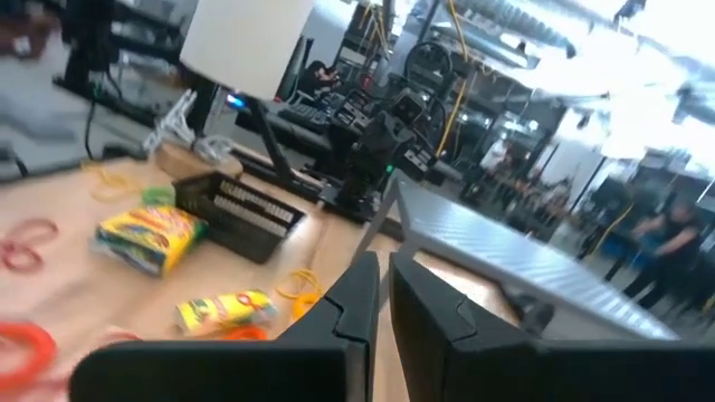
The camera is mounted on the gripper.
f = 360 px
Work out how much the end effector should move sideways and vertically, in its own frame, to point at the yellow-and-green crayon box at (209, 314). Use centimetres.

Move the gripper 13.3cm to the left and 14.0cm down.

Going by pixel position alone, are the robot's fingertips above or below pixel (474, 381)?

In the shot, the robot's fingertips are above pixel (474, 381).

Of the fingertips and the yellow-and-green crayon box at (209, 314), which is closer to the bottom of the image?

The yellow-and-green crayon box at (209, 314) is closer to the bottom edge than the fingertips.

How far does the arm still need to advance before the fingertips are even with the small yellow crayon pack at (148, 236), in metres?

0.231m more.

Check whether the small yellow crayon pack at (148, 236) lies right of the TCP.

no

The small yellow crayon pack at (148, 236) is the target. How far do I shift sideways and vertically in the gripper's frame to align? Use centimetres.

Aligning the claw with the small yellow crayon pack at (148, 236) in gripper coordinates takes 21.8cm to the left and 10.3cm down.

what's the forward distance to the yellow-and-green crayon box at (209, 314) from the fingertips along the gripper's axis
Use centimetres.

About 15.7cm, forward only.

